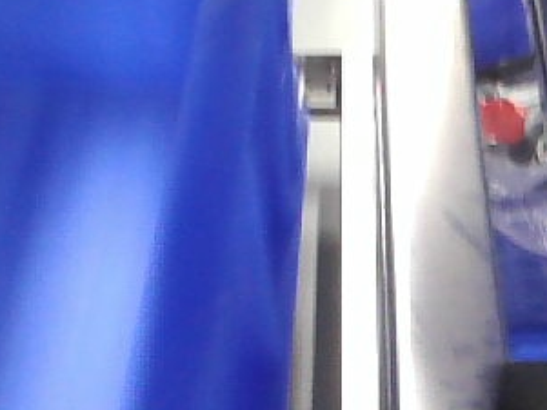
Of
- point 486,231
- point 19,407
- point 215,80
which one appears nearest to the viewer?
point 215,80

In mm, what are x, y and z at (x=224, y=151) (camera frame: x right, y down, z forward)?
(-9, -10, 163)

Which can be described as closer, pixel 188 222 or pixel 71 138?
pixel 188 222

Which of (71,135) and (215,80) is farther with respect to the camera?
(71,135)

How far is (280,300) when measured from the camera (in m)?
0.27

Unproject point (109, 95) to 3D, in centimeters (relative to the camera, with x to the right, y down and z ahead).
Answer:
(-7.1, -4.8, 38.5)

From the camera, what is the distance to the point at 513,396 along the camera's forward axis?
0.347 ft

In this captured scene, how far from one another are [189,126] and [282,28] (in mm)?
73

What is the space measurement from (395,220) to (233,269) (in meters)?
0.20

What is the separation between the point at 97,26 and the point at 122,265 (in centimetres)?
9.8

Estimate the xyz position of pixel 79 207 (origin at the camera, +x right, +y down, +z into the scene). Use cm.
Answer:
(-7.9, 0.1, 36.0)

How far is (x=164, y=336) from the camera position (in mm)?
138

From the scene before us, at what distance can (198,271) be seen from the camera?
148mm

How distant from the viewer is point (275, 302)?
0.843 feet

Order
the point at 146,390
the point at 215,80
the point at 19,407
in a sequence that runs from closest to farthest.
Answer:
the point at 146,390 < the point at 215,80 < the point at 19,407

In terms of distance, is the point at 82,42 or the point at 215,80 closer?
the point at 215,80

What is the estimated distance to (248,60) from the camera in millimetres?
176

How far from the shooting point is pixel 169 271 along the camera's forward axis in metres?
0.14

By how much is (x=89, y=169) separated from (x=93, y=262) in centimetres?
4.4

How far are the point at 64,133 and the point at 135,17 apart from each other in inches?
2.46

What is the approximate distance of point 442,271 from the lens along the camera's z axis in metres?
0.34

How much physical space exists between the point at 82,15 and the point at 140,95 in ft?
0.15

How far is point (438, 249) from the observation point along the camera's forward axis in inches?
13.80
